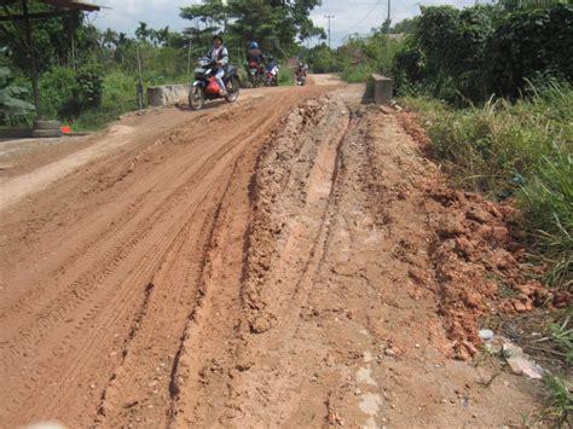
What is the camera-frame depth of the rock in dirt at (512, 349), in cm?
334.2
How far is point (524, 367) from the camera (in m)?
3.22
